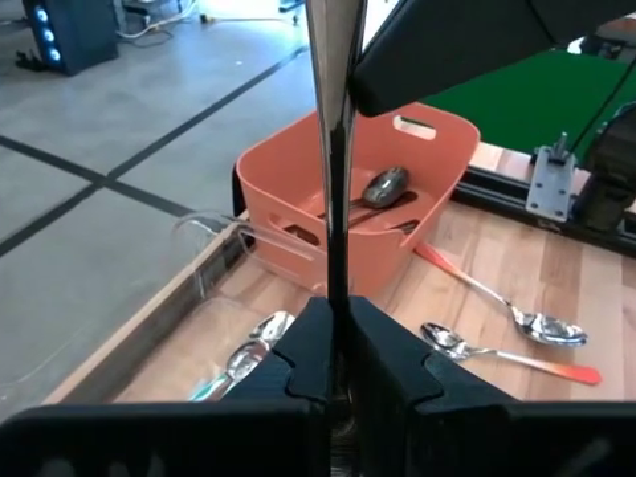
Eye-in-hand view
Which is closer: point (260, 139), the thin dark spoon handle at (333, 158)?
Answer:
the thin dark spoon handle at (333, 158)
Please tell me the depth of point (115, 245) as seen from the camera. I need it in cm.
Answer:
164.7 cm
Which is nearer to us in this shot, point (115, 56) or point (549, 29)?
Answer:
point (549, 29)
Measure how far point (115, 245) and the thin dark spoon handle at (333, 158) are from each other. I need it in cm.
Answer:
174.2 cm
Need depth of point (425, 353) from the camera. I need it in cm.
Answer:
7.5 cm
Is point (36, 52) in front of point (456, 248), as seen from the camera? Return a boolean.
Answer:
false
